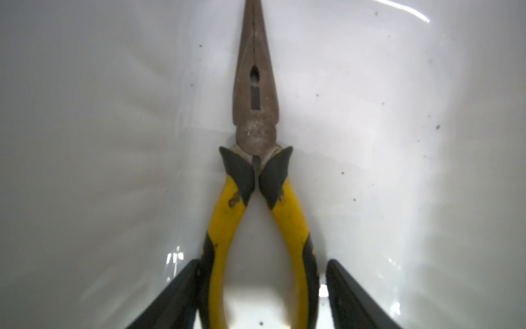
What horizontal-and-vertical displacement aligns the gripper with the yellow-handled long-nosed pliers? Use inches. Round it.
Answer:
0 in to the left, 2 in up
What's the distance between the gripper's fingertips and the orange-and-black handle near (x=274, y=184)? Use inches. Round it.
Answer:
2 in
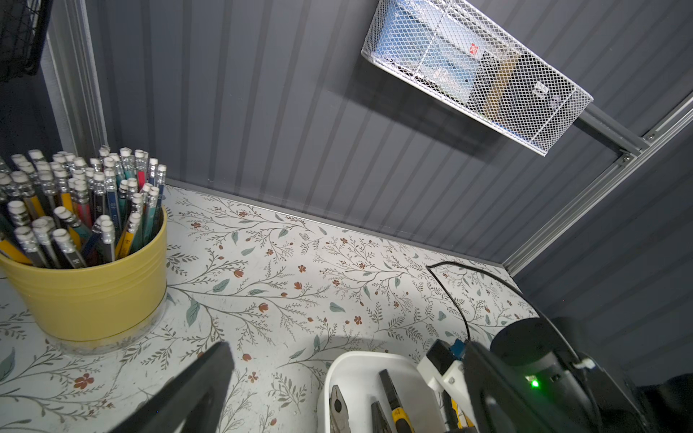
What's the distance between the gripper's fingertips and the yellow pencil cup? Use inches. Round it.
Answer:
11 in
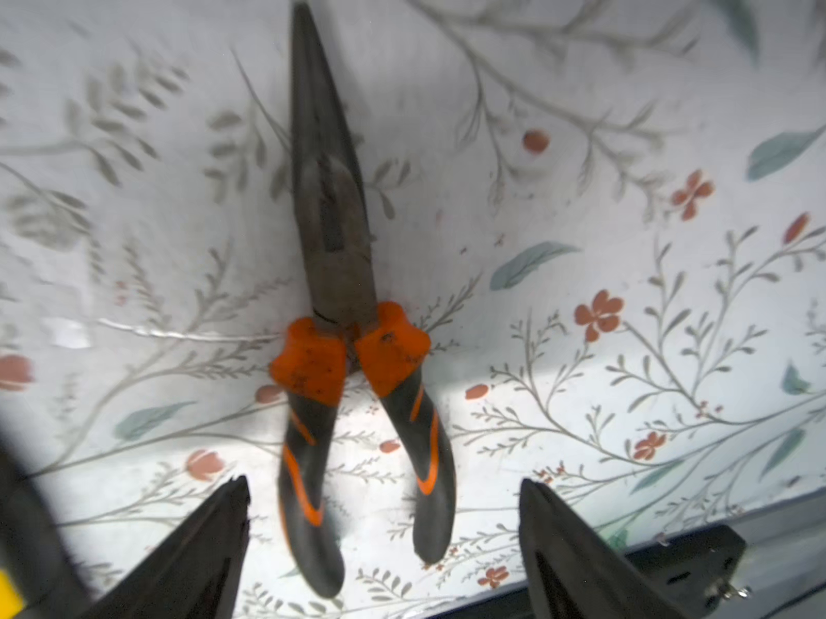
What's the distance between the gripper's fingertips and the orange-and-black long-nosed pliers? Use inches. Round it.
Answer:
2 in
